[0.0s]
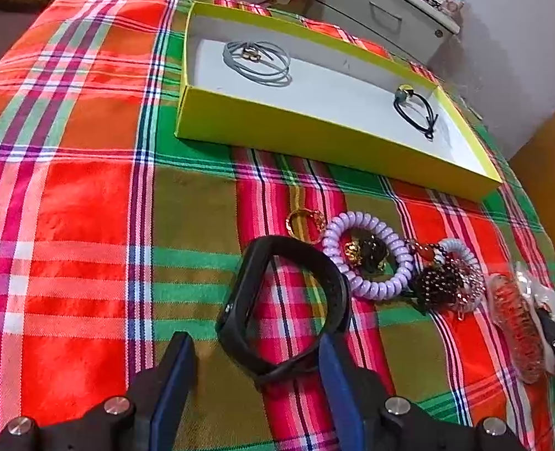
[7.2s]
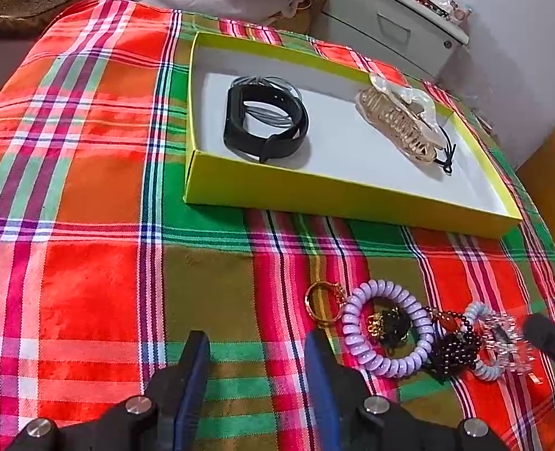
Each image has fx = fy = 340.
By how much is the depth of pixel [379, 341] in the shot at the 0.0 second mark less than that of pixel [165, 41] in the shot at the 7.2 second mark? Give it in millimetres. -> 99 mm.
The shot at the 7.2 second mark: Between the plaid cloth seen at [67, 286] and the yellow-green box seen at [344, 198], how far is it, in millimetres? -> 144 mm.
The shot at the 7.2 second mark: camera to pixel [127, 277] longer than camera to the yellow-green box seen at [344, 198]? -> No.
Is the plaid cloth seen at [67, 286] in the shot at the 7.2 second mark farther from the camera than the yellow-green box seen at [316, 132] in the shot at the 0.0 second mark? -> No.
